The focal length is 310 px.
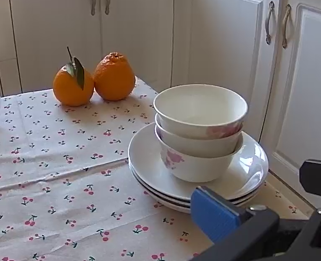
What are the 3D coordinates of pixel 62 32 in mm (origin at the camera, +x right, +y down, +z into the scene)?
(-404, -416, 1228)

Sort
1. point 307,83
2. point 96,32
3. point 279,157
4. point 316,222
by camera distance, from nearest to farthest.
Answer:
1. point 316,222
2. point 307,83
3. point 279,157
4. point 96,32

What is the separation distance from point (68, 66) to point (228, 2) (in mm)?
821

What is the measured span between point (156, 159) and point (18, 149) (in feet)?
0.707

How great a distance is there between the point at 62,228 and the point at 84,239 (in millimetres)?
30

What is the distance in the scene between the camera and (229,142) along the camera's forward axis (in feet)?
1.125

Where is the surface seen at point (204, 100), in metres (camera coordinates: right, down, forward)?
(0.056, -0.037, 0.397)

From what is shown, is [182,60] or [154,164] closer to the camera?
[154,164]

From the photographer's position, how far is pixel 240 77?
1.191m

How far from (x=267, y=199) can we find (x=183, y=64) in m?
1.193

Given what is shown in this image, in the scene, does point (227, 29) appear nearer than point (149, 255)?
No

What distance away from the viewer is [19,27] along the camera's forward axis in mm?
1122

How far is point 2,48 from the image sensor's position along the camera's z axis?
112.2 cm

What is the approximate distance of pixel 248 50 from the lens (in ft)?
3.632

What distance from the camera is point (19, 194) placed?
36.8 centimetres

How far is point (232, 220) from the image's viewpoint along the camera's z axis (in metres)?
0.109

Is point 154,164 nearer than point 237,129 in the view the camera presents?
No

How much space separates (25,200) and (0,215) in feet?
0.122

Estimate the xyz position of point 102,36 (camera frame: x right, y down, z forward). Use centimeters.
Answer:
(-25.0, -41.7, 133.2)

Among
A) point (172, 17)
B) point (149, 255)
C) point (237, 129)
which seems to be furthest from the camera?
point (172, 17)

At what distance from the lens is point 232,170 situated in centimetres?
40.2

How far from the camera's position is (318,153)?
0.950 metres

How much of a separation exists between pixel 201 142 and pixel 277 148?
0.878 metres
